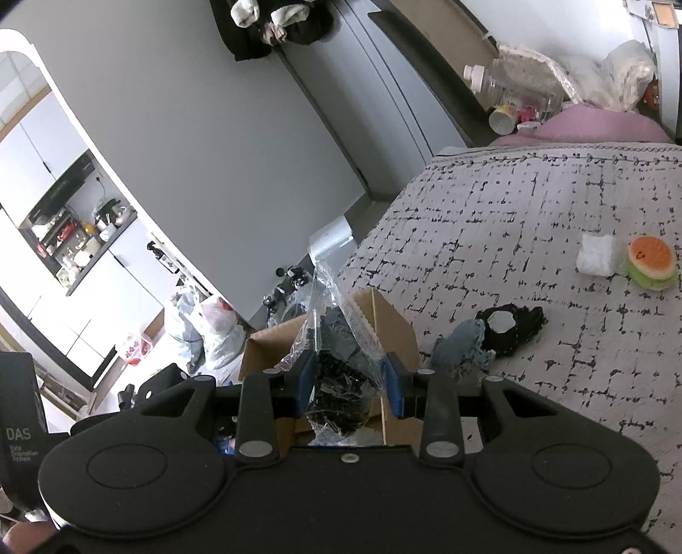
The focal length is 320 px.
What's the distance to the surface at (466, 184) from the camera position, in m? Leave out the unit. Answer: 0.463
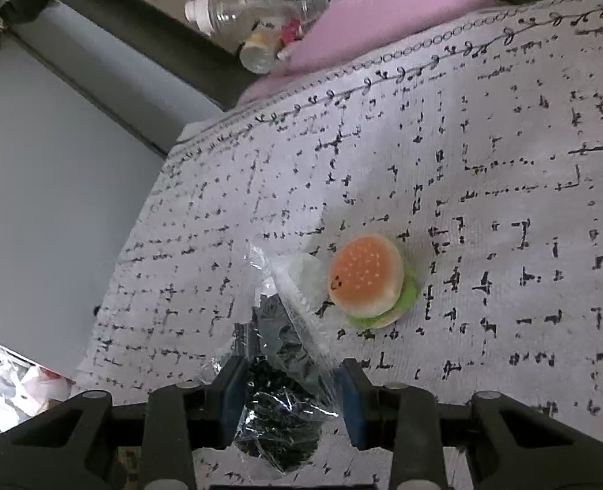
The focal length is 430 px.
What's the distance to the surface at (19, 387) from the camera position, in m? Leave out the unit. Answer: 1.172
